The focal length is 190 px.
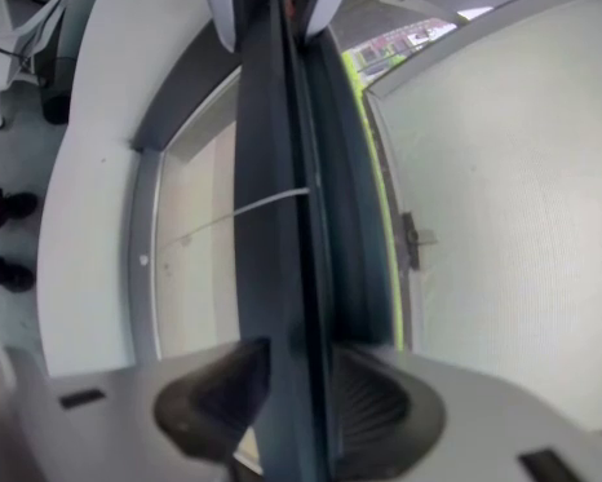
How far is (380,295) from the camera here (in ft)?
0.35

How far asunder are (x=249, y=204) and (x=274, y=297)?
0.08 meters

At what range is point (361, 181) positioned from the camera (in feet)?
0.38

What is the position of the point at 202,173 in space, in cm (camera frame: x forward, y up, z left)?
(65.9, 25.3, 36.7)

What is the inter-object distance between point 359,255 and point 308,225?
1.45 inches

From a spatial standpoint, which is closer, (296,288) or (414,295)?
(296,288)

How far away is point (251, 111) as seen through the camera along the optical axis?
0.17 meters

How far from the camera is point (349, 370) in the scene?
8.8 centimetres

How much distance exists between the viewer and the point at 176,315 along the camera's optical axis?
555mm

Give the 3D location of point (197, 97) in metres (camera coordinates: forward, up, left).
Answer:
(0.424, 0.394, 0.280)

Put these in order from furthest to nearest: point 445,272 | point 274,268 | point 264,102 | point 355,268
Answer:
point 445,272 → point 264,102 → point 274,268 → point 355,268

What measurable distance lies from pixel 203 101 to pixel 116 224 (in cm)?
47.7

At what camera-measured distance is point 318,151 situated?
130mm

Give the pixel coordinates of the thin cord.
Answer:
(288, 194)

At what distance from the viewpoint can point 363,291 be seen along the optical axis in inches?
4.33

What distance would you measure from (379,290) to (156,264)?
2.312ft

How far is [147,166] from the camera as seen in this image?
56.7cm

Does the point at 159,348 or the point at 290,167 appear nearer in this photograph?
the point at 290,167
